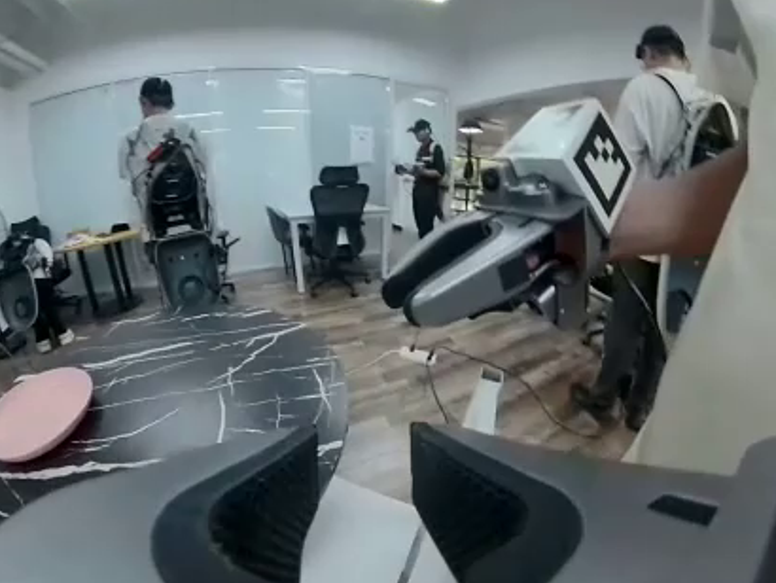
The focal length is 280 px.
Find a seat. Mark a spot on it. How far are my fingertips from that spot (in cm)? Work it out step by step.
Where the fingertips would meet: pixel (380, 418), depth ≈ 11.0 cm
Seat: pixel (335, 205), depth ≈ 228.7 cm
Ahead = object depth − fingertip depth = 228.7 − 11.0 = 217.7 cm
Right of the fingertips ≈ -21.1 cm
Down from the fingertips ≈ -73.1 cm
Total distance = √(ahead² + right² + down²) = √(217.7² + (-21.1)² + (-73.1)²) = 230.6 cm
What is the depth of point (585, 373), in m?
1.426
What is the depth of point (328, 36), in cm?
263.1
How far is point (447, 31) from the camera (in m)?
2.985
